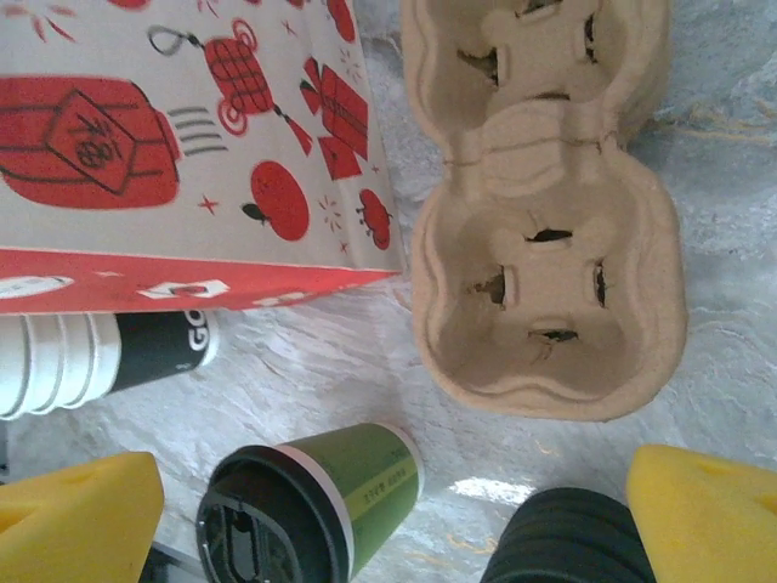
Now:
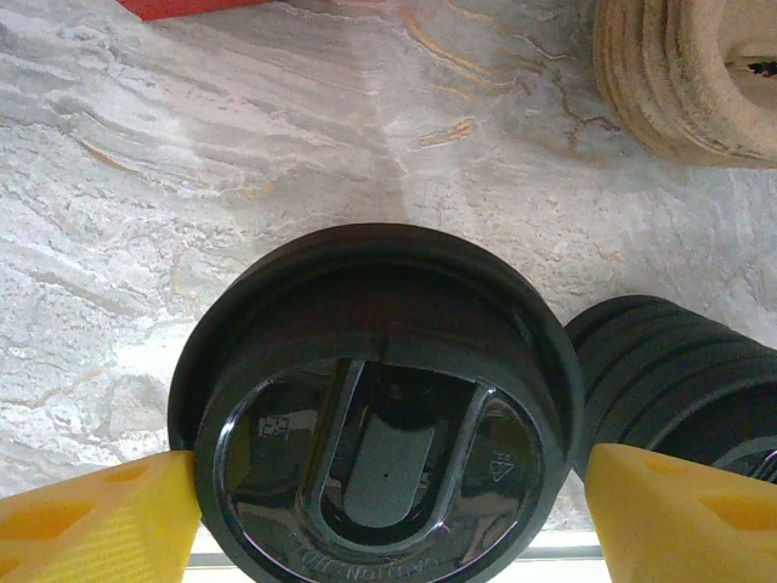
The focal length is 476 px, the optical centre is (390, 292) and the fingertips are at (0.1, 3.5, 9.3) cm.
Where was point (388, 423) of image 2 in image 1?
[237, 529]
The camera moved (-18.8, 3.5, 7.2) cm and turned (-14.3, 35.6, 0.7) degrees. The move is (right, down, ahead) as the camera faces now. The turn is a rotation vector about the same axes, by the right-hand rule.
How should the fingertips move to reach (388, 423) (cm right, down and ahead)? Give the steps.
In image 1: (237, 529)
Lens distortion: small
Corrected for the turn = (237, 529) rotated by (14.3, -35.6, -0.7) degrees = (-188, 480)
Parallax in x = -188 - 388 = -576 px
Pixels from centre = -188 - 390 = -578 px
Depth = (focal length * move right - pixels from centre * move ahead) / parallax = (476 * (-18.8) - (-578) * 7.2) / (-576) = (-8948.8 - (-4161.6)) / (-576) = -4787.2 / (-576) = 8.3 cm
Right of the camera = (x - centre x) * depth / focal length = (388 - 390) * 8.3 / 476 = 0.0 cm
Down from the camera = (y - centre y) * depth / focal length = (423 - 292) * 8.3 / 476 = 2.3 cm
From the fingertips = (right, down, depth) - fingertips = (0.0, 2.3, 8.3) - (0.1, 3.5, 9.3) = (-0.1, -1.2, -1.0) cm
Is that point where the fingertips would close? maybe
